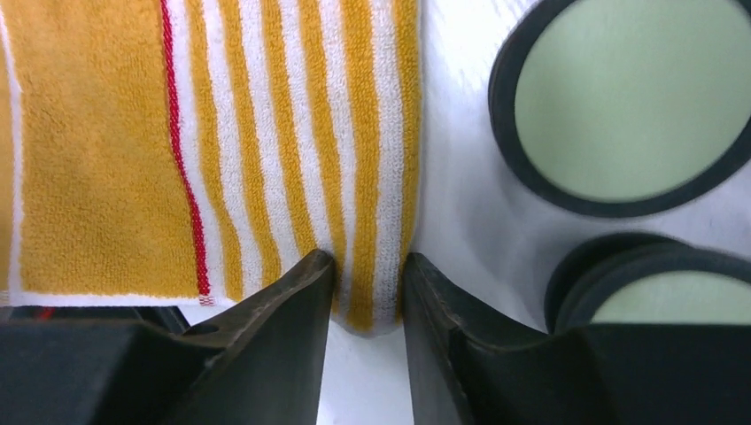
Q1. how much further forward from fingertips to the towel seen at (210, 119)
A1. Counting only the direction the gripper points, the towel seen at (210, 119) is ahead of the jaw tips by 34 millimetres.

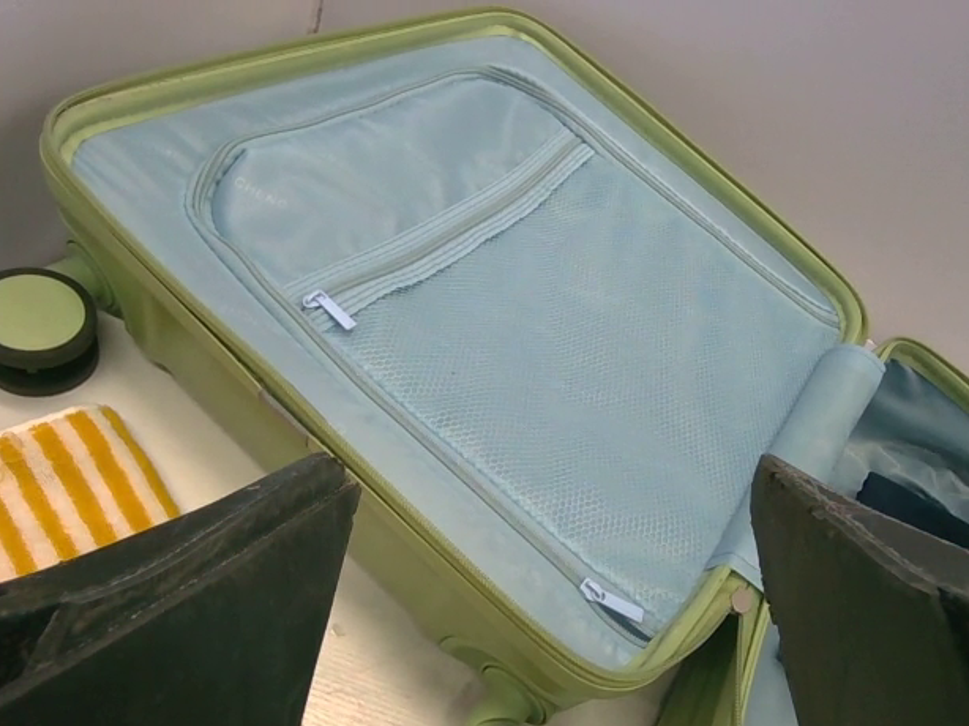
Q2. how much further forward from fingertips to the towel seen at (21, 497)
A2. Counting only the direction the gripper points, the towel seen at (21, 497) is ahead of the jaw tips by 80 millimetres.

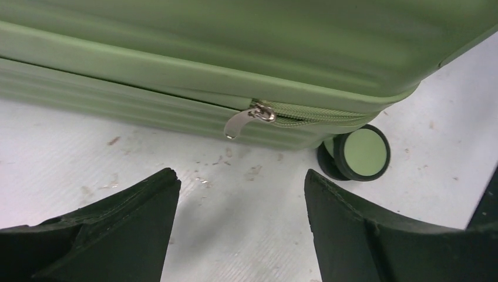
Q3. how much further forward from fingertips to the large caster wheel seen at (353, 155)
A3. Counting only the direction the gripper points, the large caster wheel seen at (353, 155) is ahead of the jaw tips by 61 millimetres.

